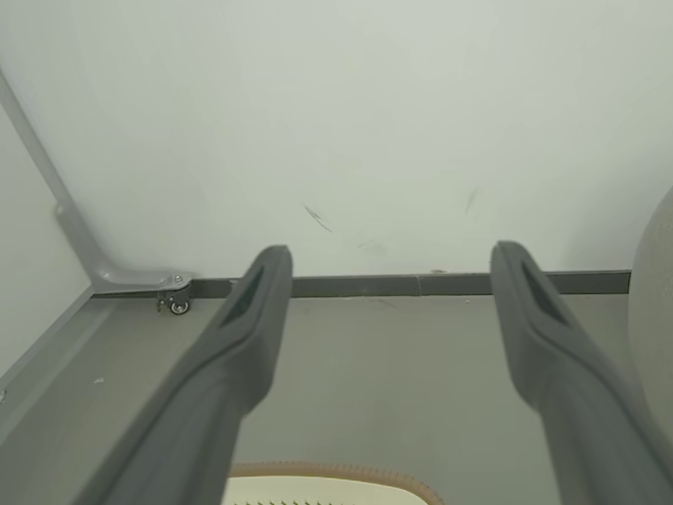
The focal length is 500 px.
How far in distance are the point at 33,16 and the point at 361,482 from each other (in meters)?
0.886

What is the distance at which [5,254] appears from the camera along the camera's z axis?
3.068 ft

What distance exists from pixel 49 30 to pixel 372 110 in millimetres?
551

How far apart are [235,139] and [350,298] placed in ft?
1.207

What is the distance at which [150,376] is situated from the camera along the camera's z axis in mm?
953

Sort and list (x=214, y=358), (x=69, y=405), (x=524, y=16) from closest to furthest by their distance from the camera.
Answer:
(x=214, y=358) → (x=524, y=16) → (x=69, y=405)

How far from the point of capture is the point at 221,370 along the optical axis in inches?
3.40

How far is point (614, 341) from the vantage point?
74.4 cm

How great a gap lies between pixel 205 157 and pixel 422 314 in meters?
0.482

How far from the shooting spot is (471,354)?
818mm

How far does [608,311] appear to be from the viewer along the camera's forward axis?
82.4cm

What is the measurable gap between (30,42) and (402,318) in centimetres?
79.7

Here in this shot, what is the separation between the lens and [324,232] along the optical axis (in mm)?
947

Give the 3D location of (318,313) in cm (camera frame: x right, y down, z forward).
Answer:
(-3.5, 12.0, 99.3)

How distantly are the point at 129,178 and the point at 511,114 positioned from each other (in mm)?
705

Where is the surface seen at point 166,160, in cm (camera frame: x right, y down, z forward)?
(-30.9, -16.7, 95.5)

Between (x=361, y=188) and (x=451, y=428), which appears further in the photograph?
(x=361, y=188)

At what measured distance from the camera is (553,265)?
2.738ft

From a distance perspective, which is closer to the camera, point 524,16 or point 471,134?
point 524,16

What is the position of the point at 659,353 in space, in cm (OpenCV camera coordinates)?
(32.3, 10.1, 48.0)

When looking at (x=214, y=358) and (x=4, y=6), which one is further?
(x=4, y=6)

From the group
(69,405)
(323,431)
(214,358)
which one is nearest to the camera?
(214,358)

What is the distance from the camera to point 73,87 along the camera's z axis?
0.921m
